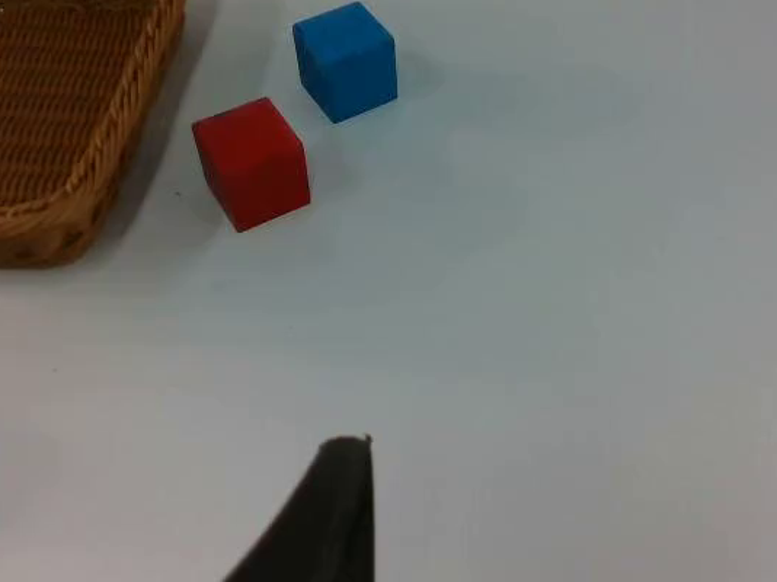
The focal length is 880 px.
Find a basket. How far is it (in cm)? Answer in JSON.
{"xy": [122, 102], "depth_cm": 50.0}
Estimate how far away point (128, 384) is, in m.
0.45
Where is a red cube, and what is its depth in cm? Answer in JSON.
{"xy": [253, 162], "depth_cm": 48.9}
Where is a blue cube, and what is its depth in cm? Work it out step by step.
Pixel: (347, 58)
Edges: (329, 10), (365, 111)
Span in pixels = sqrt((365 - 329)^2 + (111 - 10)^2) = 107 px
True span: about 6.8 cm
Distance from the camera = focal length * true span / span in pixels = 880 * 6.8 / 107 = 55.9 cm
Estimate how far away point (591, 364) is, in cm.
45.4
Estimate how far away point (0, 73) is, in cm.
60.5
